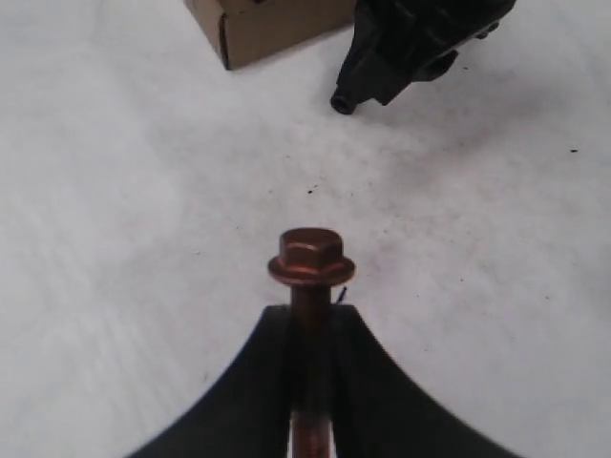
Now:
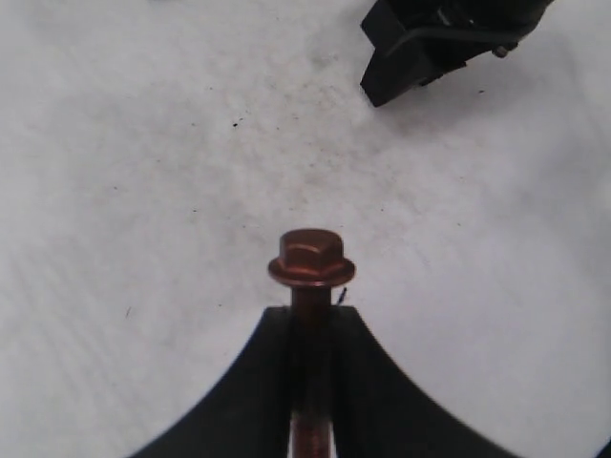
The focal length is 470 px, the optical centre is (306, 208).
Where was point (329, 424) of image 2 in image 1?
on the gripper
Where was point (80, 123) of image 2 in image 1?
[168, 192]
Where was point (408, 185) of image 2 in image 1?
[489, 253]
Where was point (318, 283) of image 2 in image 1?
moved
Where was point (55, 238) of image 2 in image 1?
[142, 302]
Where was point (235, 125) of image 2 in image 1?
[310, 191]
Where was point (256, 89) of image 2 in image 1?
[331, 155]
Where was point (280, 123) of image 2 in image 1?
[354, 189]
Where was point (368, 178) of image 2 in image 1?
[445, 246]
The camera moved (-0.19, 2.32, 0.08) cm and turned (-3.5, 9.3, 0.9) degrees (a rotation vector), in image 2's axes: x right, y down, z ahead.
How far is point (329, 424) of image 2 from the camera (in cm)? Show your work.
Same point in image 1: it moves with the camera, so can't triangulate
Depth by eye ≈ 10.7 cm
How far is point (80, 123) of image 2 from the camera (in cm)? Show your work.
Same point in image 1: (168, 192)
Lens distortion: small
Without the rotation = (168, 192) rotated by (3.5, -9.3, -0.9) degrees = (79, 164)
Parallax in y = 164 - 123 = 41 px
Pixels from centre = 164 - 208 = -44 px
Depth = (focal length × move down - pixels from centre × move ahead) / parallax = (470 × 2.32 - (-44) × 0.08) / 41 = (1090.4 - (-3.52)) / 41 = 1093.92 / 41 = 26.7 cm
